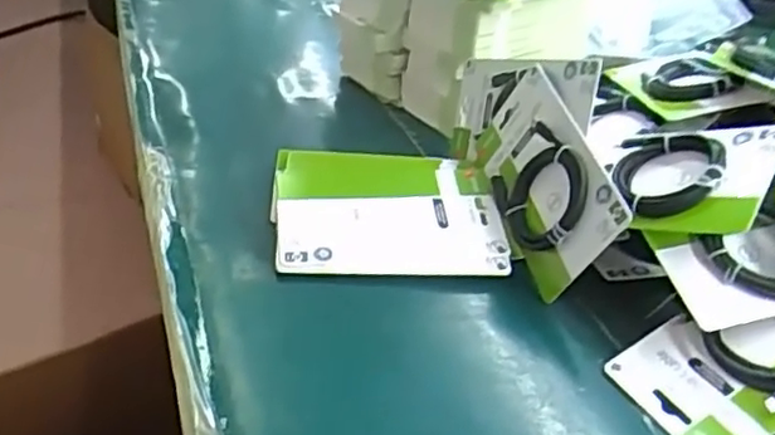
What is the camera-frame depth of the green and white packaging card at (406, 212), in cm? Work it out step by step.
Edges: (270, 215), (501, 218)
Actual size across the view ≈ 19.7 cm
Size in pixels = sqrt((501 - 270)^2 + (218 - 215)^2) = 231 px
Focal length ≈ 780 px
Distance from the camera = focal length * actual size / size in pixels = 780 * 19.7 / 231 = 66.5 cm
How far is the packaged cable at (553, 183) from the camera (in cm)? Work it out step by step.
Edges: (537, 65), (551, 301)
Actual size across the view ≈ 19.0 cm
Size in pixels = sqrt((551 - 537)^2 + (301 - 65)^2) = 236 px
Distance from the camera = focal length * actual size / size in pixels = 780 * 19.0 / 236 = 62.8 cm
